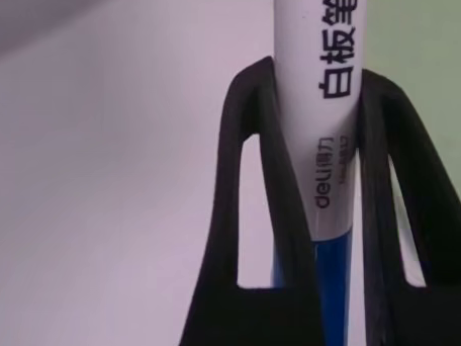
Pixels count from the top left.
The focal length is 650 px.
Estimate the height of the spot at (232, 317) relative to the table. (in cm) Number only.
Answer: 25.4
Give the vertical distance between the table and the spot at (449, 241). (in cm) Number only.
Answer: 23.6
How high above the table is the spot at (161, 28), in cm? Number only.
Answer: 0.0
